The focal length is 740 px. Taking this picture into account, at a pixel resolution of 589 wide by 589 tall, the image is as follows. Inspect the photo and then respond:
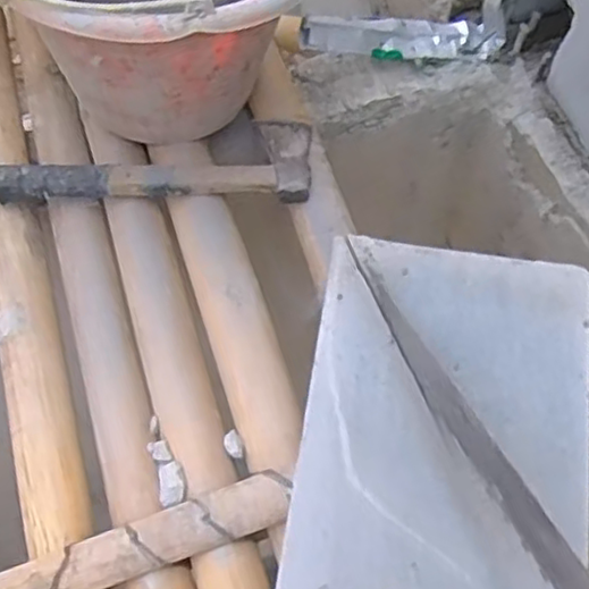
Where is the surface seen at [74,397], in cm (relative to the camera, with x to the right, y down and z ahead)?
(-20.0, 9.4, 67.0)

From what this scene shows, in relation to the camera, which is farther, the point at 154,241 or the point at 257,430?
the point at 154,241

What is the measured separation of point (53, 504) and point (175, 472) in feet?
0.33

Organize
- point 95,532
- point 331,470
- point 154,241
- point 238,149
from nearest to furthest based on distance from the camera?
point 331,470 → point 95,532 → point 154,241 → point 238,149

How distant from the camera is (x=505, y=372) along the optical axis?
55.3 cm

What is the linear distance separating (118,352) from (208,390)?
0.291 feet

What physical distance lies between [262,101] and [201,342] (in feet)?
0.93

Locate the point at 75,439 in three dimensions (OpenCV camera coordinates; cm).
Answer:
(-19.0, 12.6, 64.2)

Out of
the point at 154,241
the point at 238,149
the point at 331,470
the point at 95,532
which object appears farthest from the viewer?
the point at 238,149

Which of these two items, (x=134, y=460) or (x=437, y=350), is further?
(x=134, y=460)

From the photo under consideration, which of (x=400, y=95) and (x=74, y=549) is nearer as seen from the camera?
(x=74, y=549)

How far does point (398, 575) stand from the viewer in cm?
50.0

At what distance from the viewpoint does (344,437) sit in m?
0.54

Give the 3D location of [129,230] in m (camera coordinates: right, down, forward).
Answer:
(-0.159, -0.061, 0.708)

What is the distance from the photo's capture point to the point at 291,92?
79.1cm

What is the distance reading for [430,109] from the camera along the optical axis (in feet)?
2.78

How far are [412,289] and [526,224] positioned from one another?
366 millimetres

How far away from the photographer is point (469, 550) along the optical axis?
504mm

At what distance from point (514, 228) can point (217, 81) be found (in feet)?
1.41

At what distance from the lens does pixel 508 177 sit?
2.926 ft

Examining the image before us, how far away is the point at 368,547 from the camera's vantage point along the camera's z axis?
50.7 centimetres

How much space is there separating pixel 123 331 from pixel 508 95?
51.6 centimetres

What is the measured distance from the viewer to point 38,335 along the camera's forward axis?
66.9cm
